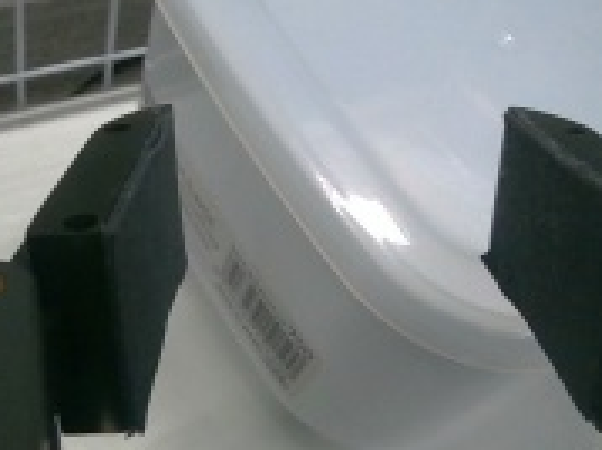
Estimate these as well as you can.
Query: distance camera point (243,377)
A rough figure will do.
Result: 372 millimetres
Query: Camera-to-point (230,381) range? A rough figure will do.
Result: 370 millimetres
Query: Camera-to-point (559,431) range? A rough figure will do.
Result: 397 millimetres
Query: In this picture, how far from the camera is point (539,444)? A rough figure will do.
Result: 389 millimetres
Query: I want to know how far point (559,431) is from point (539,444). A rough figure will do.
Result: 16 millimetres
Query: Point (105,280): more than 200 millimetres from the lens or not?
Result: No
